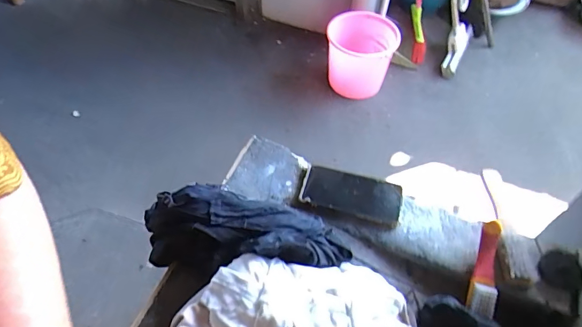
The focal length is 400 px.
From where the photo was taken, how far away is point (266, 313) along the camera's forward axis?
15.95 inches

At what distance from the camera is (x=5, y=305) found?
261 millimetres

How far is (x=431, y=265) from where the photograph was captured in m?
0.572

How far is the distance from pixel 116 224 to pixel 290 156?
0.944 m

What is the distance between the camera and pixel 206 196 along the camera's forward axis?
1.672 ft

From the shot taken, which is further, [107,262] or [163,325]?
[107,262]

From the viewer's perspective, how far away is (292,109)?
1.871m

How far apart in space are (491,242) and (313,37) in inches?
72.92

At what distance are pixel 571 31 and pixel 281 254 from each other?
235.4 centimetres

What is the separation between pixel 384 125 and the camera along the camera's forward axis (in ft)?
5.998

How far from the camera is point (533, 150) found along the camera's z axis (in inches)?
76.86

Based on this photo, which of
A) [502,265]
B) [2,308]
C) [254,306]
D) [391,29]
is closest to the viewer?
[2,308]

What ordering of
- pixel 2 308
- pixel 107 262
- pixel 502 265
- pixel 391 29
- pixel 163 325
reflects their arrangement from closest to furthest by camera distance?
pixel 2 308
pixel 163 325
pixel 502 265
pixel 107 262
pixel 391 29

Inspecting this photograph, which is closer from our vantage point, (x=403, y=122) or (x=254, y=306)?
(x=254, y=306)

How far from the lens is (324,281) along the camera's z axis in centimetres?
44.8

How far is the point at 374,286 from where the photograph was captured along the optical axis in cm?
46.6

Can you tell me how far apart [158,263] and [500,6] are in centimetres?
215.8

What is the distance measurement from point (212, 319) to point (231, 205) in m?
0.136

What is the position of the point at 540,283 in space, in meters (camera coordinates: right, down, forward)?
(0.330, 0.159, 0.539)

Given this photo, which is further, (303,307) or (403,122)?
(403,122)

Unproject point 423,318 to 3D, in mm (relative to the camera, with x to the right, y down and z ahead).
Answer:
(178, 210, 547)

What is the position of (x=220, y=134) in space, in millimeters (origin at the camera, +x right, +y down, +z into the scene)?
(-334, -138, 1913)

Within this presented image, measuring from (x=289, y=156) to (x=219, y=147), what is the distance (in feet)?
4.142
